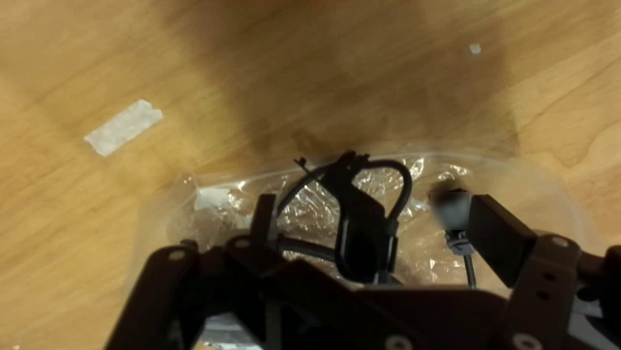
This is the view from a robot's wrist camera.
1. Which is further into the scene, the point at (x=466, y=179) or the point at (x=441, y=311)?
point at (x=466, y=179)
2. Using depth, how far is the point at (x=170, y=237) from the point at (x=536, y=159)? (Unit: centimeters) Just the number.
21.5
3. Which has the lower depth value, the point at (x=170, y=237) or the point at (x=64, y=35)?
point at (x=64, y=35)
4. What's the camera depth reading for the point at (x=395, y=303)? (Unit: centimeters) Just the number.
9.0
